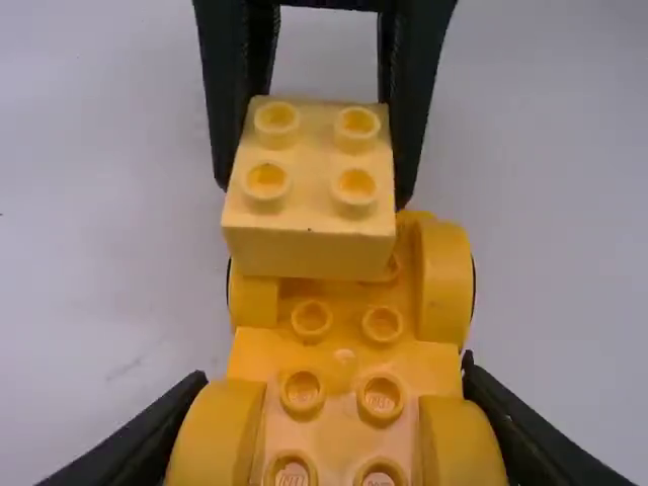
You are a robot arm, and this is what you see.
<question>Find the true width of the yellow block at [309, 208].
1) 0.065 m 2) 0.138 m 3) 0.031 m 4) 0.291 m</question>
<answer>3)</answer>
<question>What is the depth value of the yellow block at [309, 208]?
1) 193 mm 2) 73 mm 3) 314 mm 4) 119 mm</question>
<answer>2)</answer>
